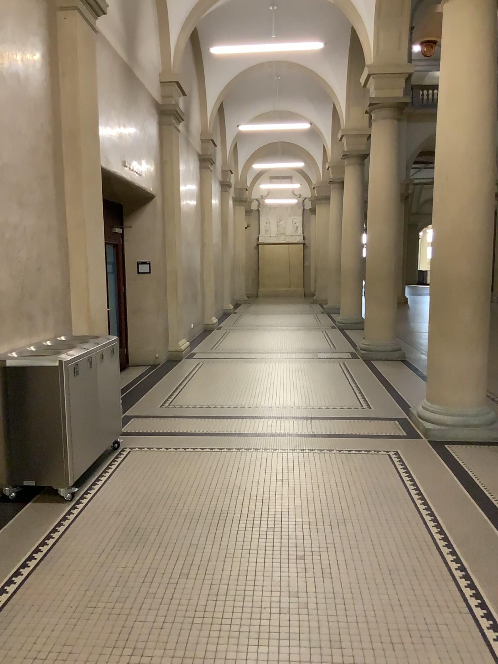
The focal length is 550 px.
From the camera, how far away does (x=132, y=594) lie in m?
2.71

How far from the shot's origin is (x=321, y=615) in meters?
2.55

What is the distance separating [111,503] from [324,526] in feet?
4.71

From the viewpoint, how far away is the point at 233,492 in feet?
12.7

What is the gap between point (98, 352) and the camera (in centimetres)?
447

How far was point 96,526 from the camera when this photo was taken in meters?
3.41

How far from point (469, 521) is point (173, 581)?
1834mm

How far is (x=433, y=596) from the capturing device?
8.73 ft

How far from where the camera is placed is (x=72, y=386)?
3.86 meters

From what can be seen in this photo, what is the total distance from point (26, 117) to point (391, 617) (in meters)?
4.17

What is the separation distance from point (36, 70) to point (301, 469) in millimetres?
3792

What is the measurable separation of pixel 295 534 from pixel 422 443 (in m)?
1.97

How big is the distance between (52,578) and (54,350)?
6.02ft

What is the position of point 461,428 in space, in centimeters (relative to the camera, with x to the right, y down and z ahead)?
(189, 91, 486)

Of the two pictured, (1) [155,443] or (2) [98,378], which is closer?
(2) [98,378]

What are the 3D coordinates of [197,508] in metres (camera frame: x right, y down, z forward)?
(-0.34, 1.21, 3.64)

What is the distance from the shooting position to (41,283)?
459 centimetres

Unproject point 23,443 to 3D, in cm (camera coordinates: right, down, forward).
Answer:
(-156, 83, 384)

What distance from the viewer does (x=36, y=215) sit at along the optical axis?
447cm
